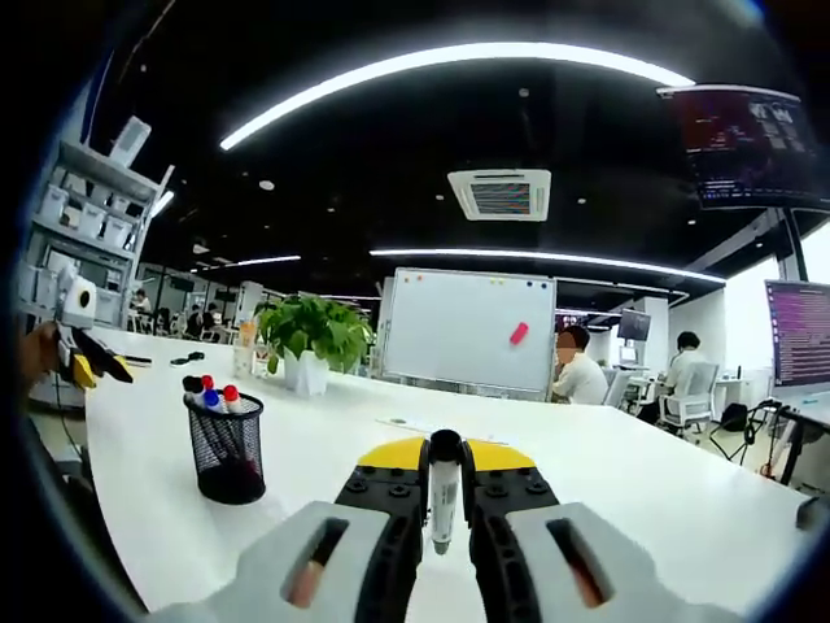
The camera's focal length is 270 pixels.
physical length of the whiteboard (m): 0.90
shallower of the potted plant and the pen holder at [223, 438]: pen holder
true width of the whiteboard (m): 0.59
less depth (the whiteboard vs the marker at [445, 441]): marker
